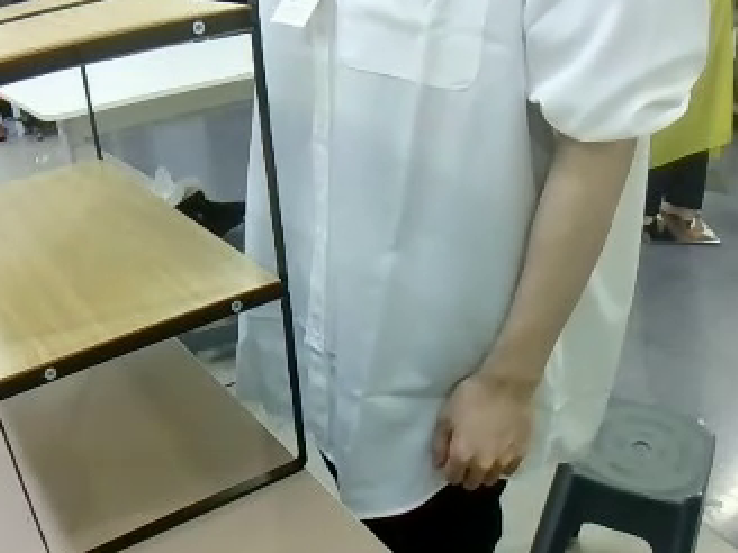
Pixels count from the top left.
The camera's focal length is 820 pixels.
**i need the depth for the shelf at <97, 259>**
58.5 cm.

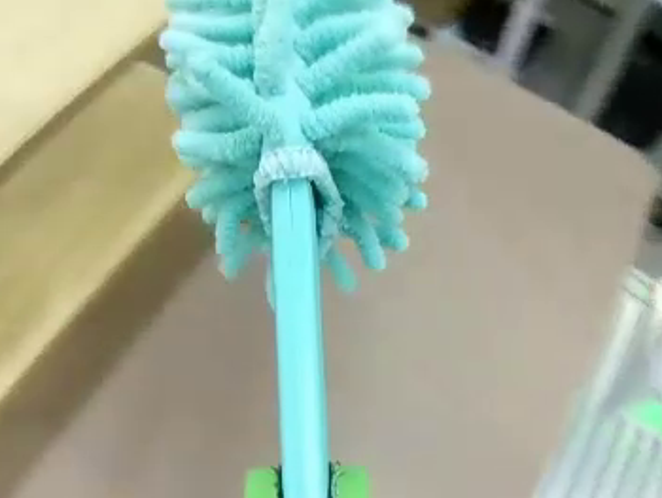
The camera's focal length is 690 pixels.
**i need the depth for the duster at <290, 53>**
15.2 cm.

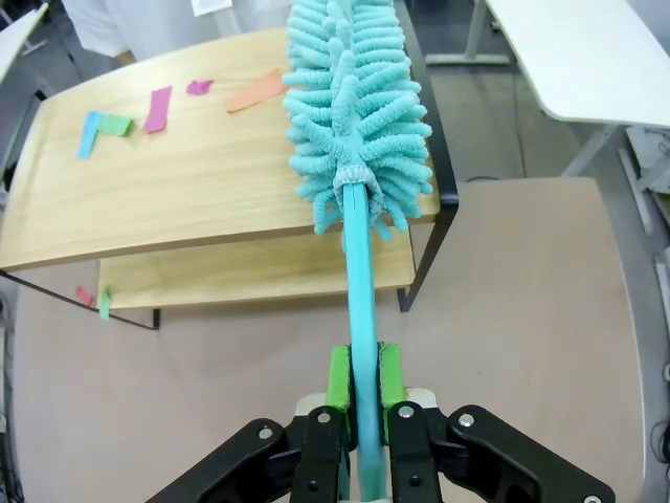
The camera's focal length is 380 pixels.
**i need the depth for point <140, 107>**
27.6 cm.

